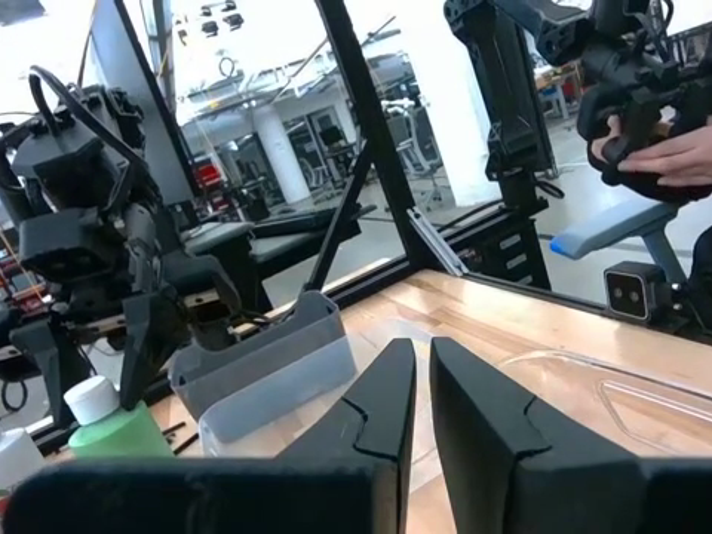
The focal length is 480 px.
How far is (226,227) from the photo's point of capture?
1.193 meters

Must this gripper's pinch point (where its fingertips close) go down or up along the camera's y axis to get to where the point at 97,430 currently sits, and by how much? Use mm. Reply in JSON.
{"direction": "down", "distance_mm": 108}

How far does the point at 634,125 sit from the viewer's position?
1.655 feet

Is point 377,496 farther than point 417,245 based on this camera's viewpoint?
No

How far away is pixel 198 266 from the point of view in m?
0.381

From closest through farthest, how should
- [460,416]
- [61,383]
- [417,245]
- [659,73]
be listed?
[460,416] < [61,383] < [659,73] < [417,245]

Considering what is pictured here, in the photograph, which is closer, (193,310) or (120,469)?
(120,469)

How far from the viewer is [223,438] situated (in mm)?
478

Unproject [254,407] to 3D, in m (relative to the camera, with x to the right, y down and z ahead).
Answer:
(-0.103, 0.142, 0.490)

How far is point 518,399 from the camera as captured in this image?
7.2cm

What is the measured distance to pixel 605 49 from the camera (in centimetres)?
53.8

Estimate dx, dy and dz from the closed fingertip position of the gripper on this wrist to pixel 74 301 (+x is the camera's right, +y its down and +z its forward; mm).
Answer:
(-222, 6, 252)

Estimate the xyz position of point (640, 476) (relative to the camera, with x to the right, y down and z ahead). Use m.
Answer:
(0.022, 0.016, 0.035)

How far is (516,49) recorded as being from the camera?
2.786 ft

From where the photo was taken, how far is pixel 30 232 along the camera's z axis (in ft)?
1.108

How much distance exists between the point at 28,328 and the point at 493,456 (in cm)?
37.9

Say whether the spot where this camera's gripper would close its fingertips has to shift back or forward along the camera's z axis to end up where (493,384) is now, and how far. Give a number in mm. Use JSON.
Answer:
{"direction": "back", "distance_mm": 30}

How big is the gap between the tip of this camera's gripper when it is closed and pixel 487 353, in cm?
41.5

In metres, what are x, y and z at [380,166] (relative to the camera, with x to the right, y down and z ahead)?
(0.043, -0.170, 0.820)

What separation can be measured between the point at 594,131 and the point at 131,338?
0.534m

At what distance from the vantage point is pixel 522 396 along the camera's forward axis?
74mm

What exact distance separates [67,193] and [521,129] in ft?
2.476

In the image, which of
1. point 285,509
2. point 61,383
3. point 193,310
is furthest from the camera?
point 193,310

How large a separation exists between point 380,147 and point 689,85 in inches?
17.61

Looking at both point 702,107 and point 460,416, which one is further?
point 702,107

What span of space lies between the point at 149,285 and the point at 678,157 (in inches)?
21.71

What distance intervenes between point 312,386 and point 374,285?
0.330 m
